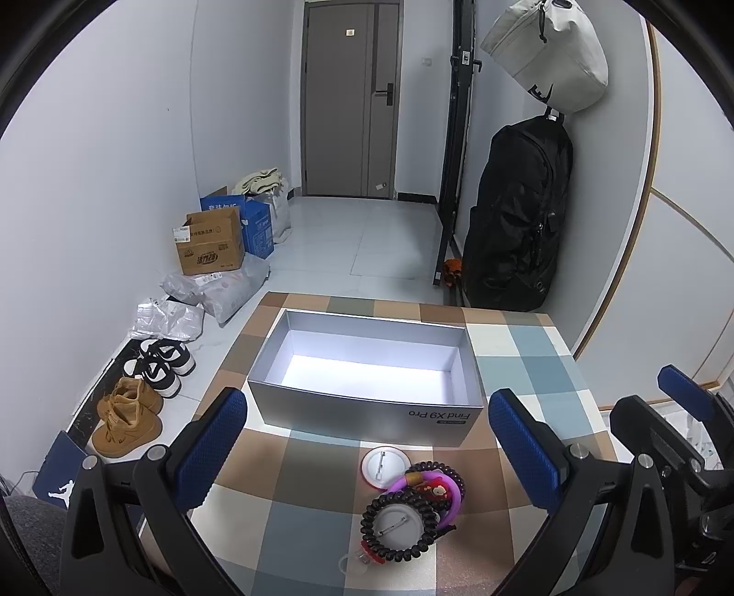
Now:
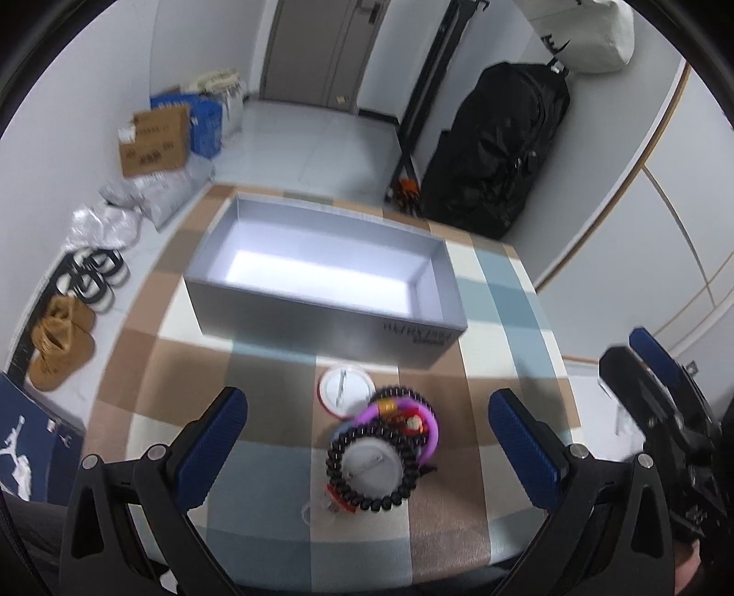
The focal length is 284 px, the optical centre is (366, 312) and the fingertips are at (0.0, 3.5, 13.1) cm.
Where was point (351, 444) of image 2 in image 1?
[382, 508]
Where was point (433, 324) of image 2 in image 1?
[451, 407]
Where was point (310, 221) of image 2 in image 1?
[352, 327]
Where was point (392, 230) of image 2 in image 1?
[422, 327]
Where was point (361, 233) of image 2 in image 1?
[395, 333]
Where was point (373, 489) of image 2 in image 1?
[398, 544]
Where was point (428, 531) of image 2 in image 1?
[454, 584]
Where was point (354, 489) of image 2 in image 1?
[382, 544]
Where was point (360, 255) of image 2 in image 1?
[397, 352]
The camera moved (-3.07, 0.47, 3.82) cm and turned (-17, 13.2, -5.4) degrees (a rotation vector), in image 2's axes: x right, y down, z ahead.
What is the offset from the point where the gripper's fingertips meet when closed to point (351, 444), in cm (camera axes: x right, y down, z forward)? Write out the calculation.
In image 1: (382, 508)
Lens distortion: large, but it has little effect on this depth
With the camera's turn undone = (382, 508) rotated by (17, -13.2, 5.4) degrees = (305, 402)
Parallax in x = 305 - 351 = -46 px
Pixels from centre = 305 - 366 = -61 px
Depth = (focal length * move right - pixels from centre * move ahead) / parallax = (284 * (-3.07) - (-61) * 3.82) / (-46) = (-871.88 - (-233.02)) / (-46) = -638.86 / (-46) = 13.9 cm
Right of the camera ~ -0.8 cm
Down from the camera ~ 7.0 cm
From the fingertips = (right, down, depth) - fingertips = (-0.8, 7.0, 13.9) - (0.0, 3.5, 13.1) = (-0.8, 3.5, 0.8) cm
Would closing now pinch that exact spot? no
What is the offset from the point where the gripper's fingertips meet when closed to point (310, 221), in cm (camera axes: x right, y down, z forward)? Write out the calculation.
In image 1: (352, 327)
Lens distortion: too large to triangulate
Estimated depth ~ 22.0 cm
Right of the camera ~ -4.5 cm
Down from the camera ~ -7.4 cm
From the fingertips = (right, down, depth) - fingertips = (-4.5, -7.4, 22.0) - (0.0, 3.5, 13.1) = (-4.5, -10.9, 8.9) cm
Would closing now pinch that exact spot? no
